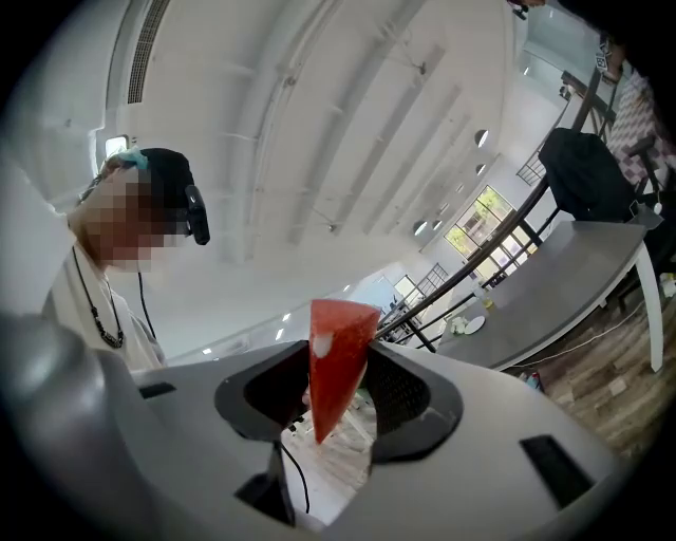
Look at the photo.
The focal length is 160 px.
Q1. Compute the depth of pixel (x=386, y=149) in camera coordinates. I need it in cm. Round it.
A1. 305

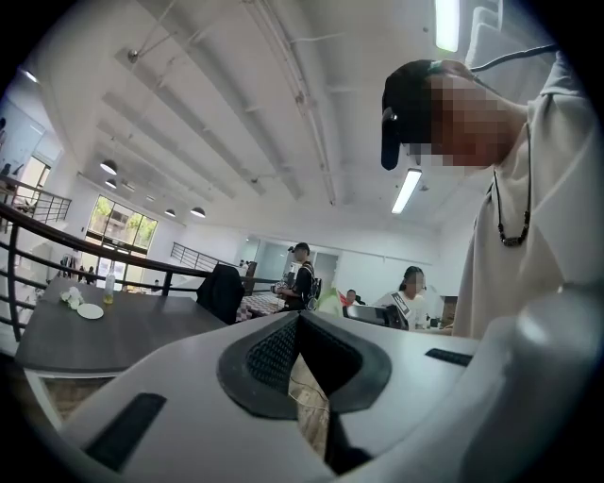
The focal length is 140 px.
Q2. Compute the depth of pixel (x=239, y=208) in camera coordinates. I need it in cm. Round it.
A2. 537

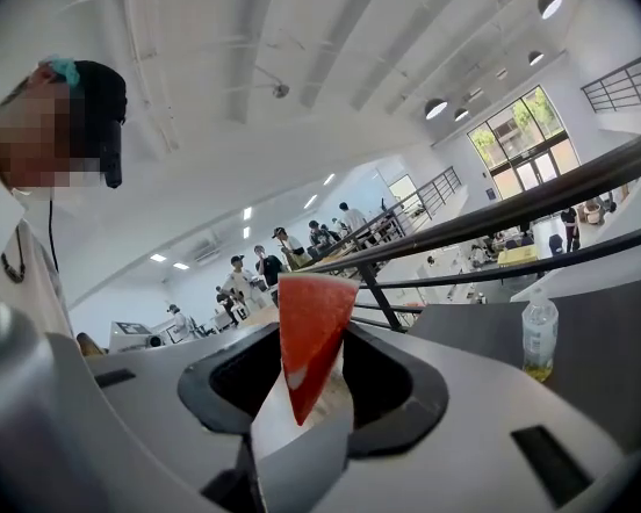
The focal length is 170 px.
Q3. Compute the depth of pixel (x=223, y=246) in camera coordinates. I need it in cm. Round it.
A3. 618

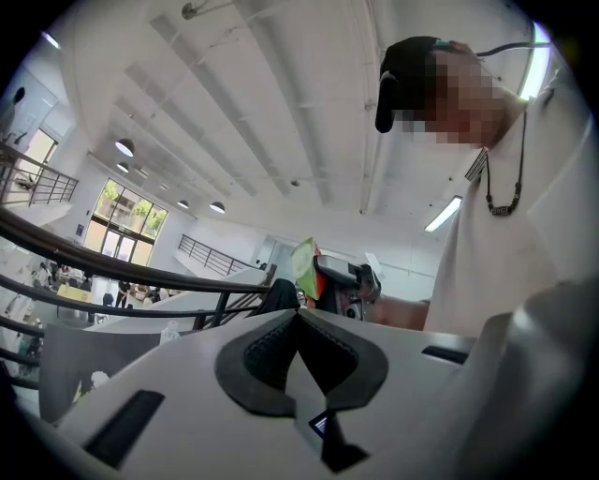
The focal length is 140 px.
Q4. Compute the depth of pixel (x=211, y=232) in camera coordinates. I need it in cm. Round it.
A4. 567

